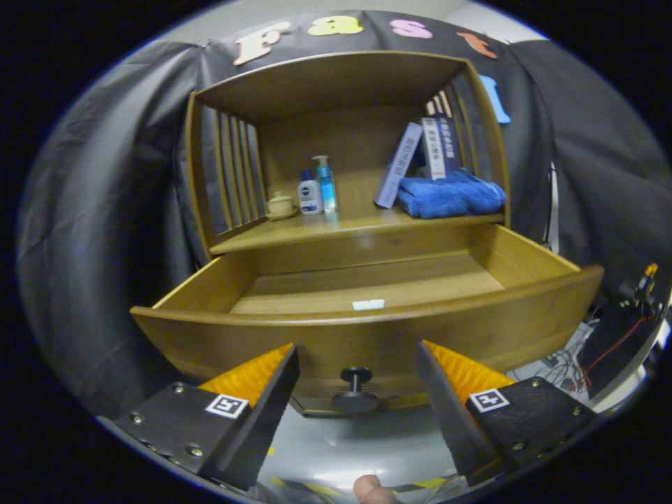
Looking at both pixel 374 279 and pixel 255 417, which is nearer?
pixel 255 417

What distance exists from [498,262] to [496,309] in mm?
262

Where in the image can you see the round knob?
(356, 388)

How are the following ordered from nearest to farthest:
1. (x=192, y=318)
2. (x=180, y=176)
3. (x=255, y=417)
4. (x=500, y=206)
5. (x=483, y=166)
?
(x=255, y=417)
(x=192, y=318)
(x=500, y=206)
(x=483, y=166)
(x=180, y=176)

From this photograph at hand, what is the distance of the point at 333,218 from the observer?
19.31 inches

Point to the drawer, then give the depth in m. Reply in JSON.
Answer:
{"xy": [366, 295], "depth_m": 0.378}

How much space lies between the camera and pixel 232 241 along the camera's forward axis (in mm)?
412

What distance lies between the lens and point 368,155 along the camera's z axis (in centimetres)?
62.3

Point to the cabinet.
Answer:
[339,84]

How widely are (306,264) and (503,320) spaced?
0.418 m

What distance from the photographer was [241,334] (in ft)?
0.514

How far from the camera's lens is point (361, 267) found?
1.626 ft

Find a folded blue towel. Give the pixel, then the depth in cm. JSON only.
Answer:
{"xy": [450, 196], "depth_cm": 31.4}

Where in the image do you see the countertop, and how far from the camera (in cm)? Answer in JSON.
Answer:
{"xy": [352, 225], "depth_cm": 37.5}

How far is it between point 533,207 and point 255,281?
1086 mm

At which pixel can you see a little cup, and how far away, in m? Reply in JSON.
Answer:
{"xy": [281, 204], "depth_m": 0.592}

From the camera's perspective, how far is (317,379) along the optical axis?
6.51 inches

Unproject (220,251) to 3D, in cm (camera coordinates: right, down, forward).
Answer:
(-21.0, -0.3, 37.9)

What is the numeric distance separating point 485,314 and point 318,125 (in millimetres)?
701

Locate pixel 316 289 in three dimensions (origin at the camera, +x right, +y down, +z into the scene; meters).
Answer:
(-0.037, 0.081, 0.428)

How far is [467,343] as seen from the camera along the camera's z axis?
140mm

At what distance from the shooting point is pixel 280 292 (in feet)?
1.433

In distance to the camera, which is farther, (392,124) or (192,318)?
(392,124)
